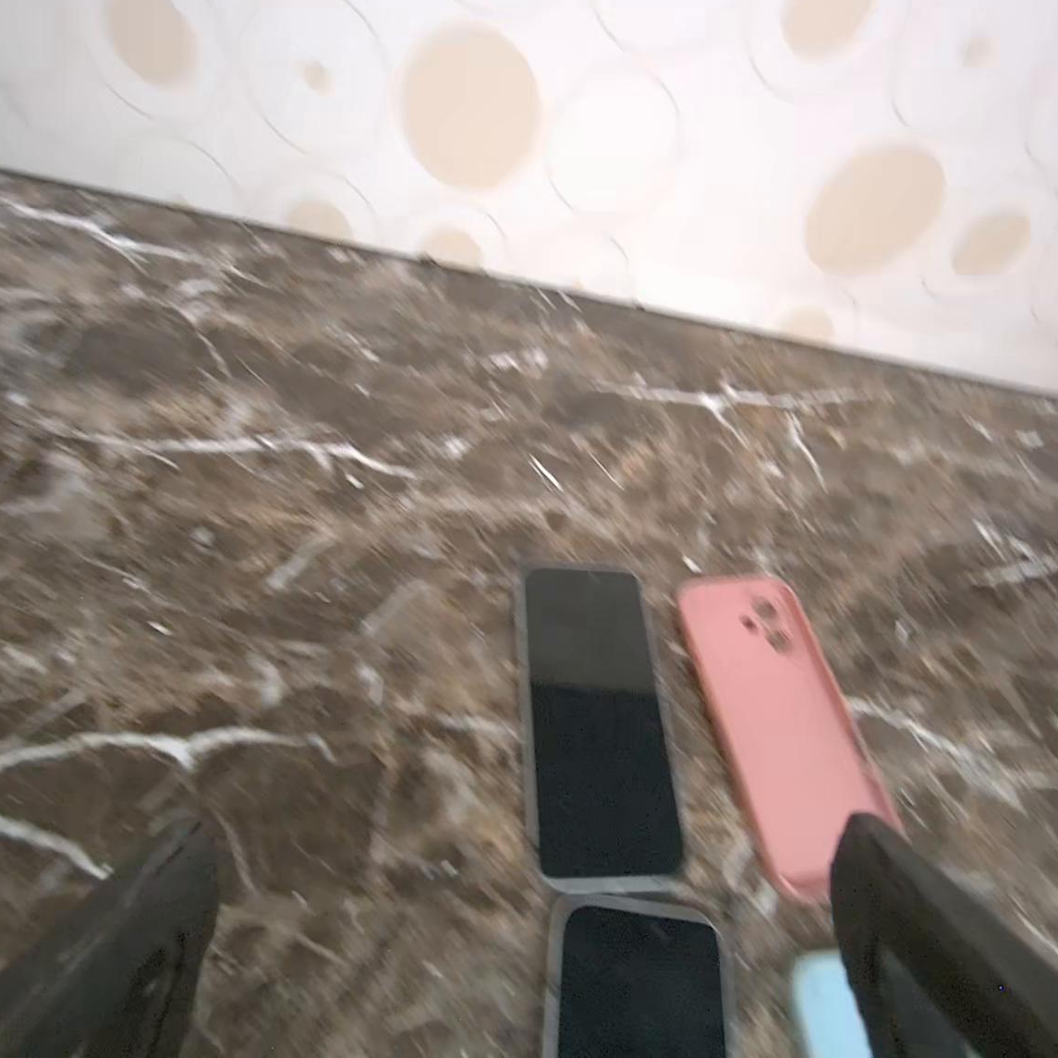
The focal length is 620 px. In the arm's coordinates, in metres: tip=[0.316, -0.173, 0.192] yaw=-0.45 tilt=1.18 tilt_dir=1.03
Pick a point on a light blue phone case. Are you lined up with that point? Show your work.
Light blue phone case: at (826, 1009)
Going straight down, the gripper lands at: (402, 990)
Gap right in the picture: about 0.171 m
Gap up in the picture: about -0.005 m
Picture right, in the arm's axes = (cos(yaw), sin(yaw)) = (cos(-0.45), sin(-0.45)) = (0.900, -0.435)
Picture up, in the arm's axes = (-sin(yaw), cos(yaw)) = (0.435, 0.900)
Move = gap right * picture right + gap up * picture up = 0.171 * (0.900, -0.435) + (-0.005) * (0.435, 0.900) = (0.152, -0.079) m
Goal = tip + move = (0.316, -0.173) + (0.152, -0.079) = (0.468, -0.252) m
Length of the move = sqrt(0.152^2 + (-0.079)^2) = 0.171 m
Lined up (within 0.02 m)? 0.171 >= 0.02, so no
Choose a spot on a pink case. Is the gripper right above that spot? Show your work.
Pink case: at (777, 705)
Going straight down, the gripper lands at: (402, 990)
Gap right in the picture: about 0.182 m
Gap up in the picture: about 0.115 m
Picture right, in the arm's axes = (cos(yaw), sin(yaw)) = (cos(-0.45), sin(-0.45)) = (0.900, -0.435)
Picture up, in the arm's axes = (-sin(yaw), cos(yaw)) = (0.435, 0.900)
Move = gap right * picture right + gap up * picture up = 0.182 * (0.900, -0.435) + 0.115 * (0.435, 0.900) = (0.214, 0.024) m
Goal = tip + move = (0.316, -0.173) + (0.214, 0.024) = (0.530, -0.149) m
Length of the move = sqrt(0.214^2 + 0.024^2) = 0.215 m
Lined up (within 0.02 m)? 0.215 >= 0.02, so no
